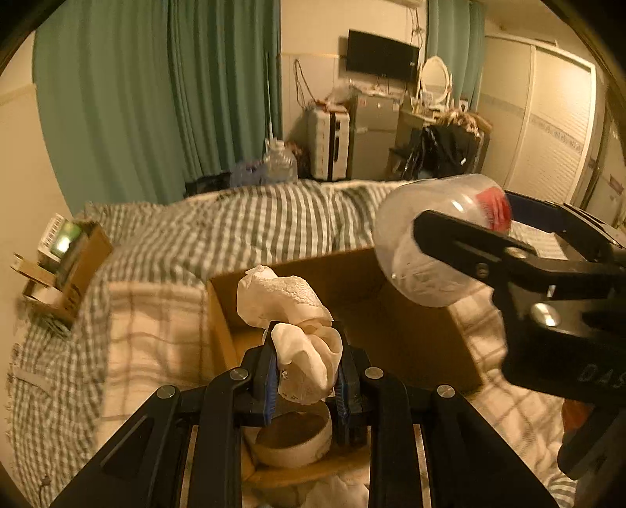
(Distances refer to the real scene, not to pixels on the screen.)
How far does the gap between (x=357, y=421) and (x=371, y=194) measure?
46.8cm

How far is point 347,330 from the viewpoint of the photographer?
29.8 centimetres

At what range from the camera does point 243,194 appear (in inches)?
17.73

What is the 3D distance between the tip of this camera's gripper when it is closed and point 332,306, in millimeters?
186

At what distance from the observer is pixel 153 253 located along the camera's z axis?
0.964 ft

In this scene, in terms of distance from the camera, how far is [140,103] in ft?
3.02

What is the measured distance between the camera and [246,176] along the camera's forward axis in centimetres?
170.4

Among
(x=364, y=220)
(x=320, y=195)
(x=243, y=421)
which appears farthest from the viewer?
(x=320, y=195)

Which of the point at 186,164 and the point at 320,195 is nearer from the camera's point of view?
the point at 320,195

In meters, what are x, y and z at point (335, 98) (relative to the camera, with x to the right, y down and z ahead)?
(0.271, -1.461, 1.691)

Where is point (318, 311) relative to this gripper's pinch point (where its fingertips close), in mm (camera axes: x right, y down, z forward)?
(8, -12, -8)

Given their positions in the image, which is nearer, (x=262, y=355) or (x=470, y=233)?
(x=470, y=233)

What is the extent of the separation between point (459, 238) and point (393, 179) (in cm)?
166.7

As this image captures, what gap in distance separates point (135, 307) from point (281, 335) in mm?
237

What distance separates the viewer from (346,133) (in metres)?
1.63

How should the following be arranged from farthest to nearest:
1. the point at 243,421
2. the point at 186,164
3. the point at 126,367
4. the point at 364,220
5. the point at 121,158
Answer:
the point at 186,164
the point at 121,158
the point at 364,220
the point at 126,367
the point at 243,421

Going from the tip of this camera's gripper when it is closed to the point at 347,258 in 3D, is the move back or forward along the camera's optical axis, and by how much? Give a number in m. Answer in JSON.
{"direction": "forward", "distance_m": 0.116}

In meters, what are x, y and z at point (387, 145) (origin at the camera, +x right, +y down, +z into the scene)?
(0.711, -1.040, 1.776)

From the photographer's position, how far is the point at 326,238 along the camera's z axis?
406 mm

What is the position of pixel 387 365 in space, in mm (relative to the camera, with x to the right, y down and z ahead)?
(102, 120, 265)

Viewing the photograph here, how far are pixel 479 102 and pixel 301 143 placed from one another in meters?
2.20

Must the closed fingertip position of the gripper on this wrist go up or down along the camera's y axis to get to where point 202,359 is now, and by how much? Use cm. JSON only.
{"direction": "down", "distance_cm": 6.7}

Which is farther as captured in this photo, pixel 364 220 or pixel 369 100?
pixel 369 100

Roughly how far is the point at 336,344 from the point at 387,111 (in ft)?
6.82

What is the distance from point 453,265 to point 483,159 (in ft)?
9.63

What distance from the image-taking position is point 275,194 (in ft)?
1.45

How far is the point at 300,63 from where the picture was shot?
1.50 metres
